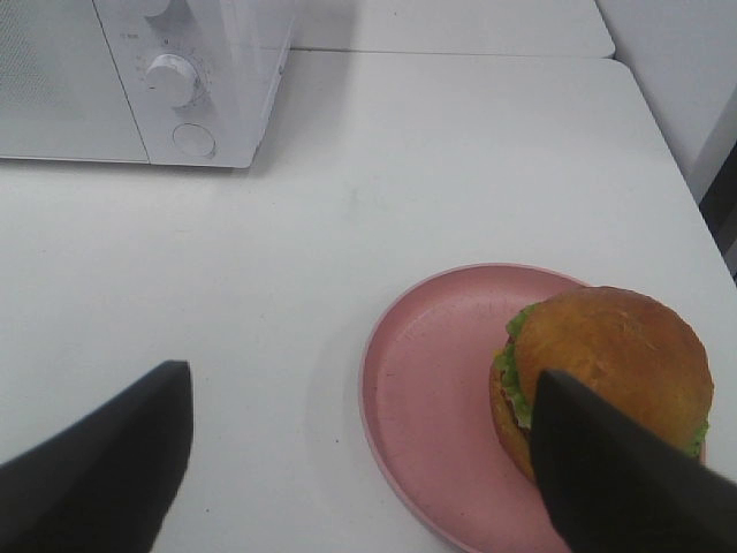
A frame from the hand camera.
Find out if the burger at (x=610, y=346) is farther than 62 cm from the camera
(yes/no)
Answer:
No
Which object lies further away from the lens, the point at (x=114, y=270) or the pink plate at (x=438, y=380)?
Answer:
The point at (x=114, y=270)
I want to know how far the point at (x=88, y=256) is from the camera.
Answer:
Approximately 47.5 cm
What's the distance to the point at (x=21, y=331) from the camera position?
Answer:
Approximately 42.6 cm
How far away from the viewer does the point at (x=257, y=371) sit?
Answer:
Approximately 40.0 cm
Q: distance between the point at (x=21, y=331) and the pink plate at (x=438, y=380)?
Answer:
Approximately 30.5 cm
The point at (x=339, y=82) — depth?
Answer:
Approximately 64.8 cm
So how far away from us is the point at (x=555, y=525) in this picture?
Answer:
Approximately 11.1 cm
